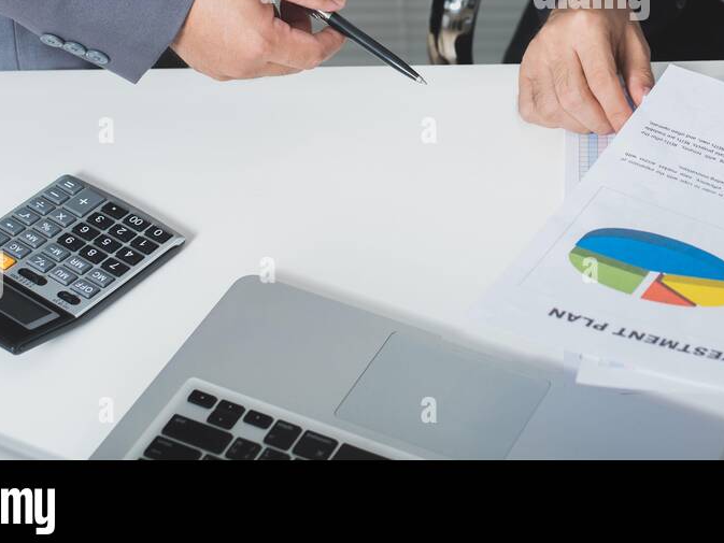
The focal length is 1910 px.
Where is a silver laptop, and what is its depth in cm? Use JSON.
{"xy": [378, 394], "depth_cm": 90.2}
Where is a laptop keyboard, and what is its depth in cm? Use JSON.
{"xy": [241, 429], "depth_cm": 88.1}
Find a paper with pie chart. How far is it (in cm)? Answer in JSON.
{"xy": [694, 239], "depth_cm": 96.0}
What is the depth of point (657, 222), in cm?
97.1
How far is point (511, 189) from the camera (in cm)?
104.4
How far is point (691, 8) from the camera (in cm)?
140.6
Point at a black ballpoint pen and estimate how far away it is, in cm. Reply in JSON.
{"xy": [367, 43], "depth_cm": 106.4}
